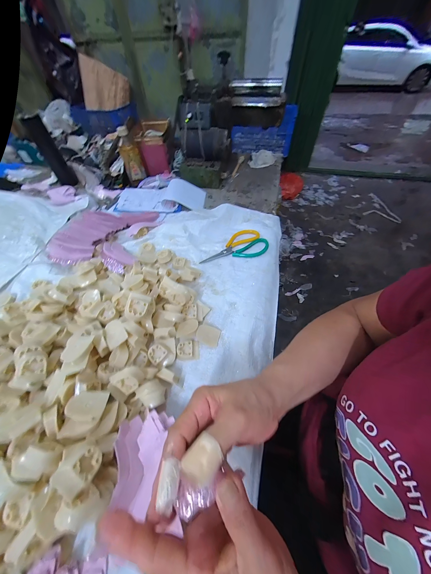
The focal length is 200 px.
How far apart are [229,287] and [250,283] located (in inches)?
2.05

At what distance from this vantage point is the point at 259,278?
48.1cm

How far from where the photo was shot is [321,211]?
72.22 inches

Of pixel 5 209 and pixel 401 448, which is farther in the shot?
pixel 5 209

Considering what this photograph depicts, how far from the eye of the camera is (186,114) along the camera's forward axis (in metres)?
0.610

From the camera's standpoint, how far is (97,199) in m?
0.733

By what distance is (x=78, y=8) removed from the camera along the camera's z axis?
1.537 m

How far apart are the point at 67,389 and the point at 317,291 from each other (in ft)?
4.429

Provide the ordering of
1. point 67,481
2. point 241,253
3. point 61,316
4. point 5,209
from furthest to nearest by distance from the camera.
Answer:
point 5,209 → point 241,253 → point 61,316 → point 67,481

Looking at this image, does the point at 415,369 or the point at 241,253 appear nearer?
the point at 415,369

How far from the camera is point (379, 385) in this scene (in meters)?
0.179

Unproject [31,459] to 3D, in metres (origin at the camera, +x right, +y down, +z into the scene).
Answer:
(-0.202, 0.191, 0.215)

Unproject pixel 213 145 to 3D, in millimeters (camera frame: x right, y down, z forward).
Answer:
(-7, -485, 668)

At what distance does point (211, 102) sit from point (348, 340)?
0.818m

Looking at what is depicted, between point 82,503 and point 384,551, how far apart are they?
0.897 feet

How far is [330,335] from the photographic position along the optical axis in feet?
0.850

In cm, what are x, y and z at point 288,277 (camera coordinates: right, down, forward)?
(50.9, -6.8, 135.7)

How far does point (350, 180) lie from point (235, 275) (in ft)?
8.111

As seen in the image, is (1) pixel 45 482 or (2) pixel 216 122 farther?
(2) pixel 216 122

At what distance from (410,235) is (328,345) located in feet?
6.759

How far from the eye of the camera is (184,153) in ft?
2.256

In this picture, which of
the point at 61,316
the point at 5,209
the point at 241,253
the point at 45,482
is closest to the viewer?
the point at 45,482

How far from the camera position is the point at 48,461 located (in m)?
0.218
